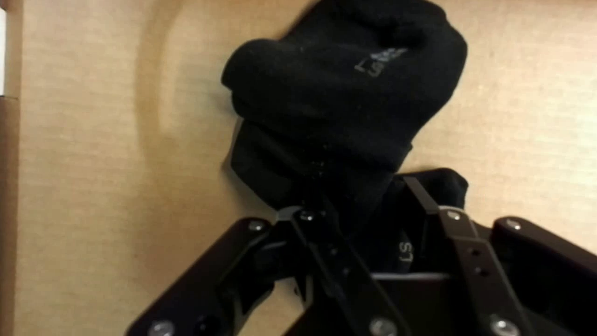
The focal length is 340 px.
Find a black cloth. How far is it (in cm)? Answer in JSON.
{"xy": [341, 87], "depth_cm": 14.3}
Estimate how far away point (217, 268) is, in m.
0.097
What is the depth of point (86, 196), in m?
0.185
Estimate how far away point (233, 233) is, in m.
0.115
